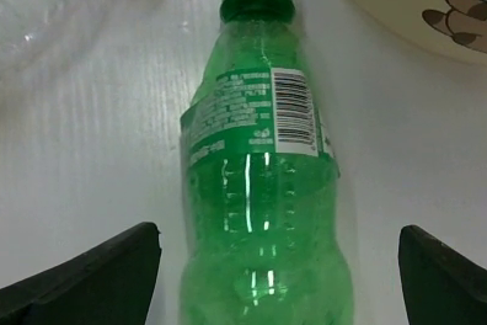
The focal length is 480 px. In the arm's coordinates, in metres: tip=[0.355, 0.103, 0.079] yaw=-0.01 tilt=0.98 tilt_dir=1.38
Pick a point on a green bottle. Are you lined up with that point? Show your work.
Green bottle: pixel (261, 238)
Spot straight below the gripper: (269, 234)
Gap right in the picture: about -0.002 m
Gap up in the picture: about -0.001 m
Picture right, in the arm's axes = (cos(yaw), sin(yaw)) = (cos(-0.01), sin(-0.01)) = (1.000, -0.010)
Picture up, in the arm's axes = (-sin(yaw), cos(yaw)) = (0.010, 1.000)
Move = gap right * picture right + gap up * picture up = -0.002 * (1.000, -0.010) + (-0.001) * (0.010, 1.000) = (-0.002, -0.001) m
Goal = tip + move = (0.355, 0.103) + (-0.002, -0.001) = (0.353, 0.102) m
Distance to move = sqrt((-0.002)^2 + (-0.001)^2) = 0.002 m
Lined up (within 0.02 m)? 0.002 < 0.02, so yes
